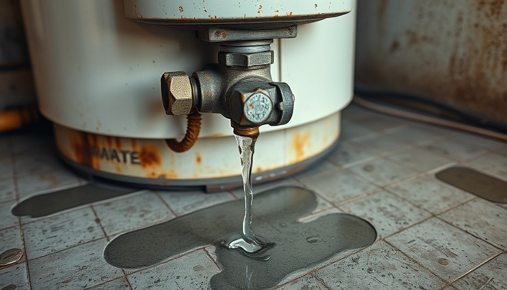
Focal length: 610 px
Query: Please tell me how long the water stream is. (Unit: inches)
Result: 3.4 inches
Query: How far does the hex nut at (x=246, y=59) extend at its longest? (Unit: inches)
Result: 1.6 inches
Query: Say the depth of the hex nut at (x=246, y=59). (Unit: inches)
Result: 17.2 inches
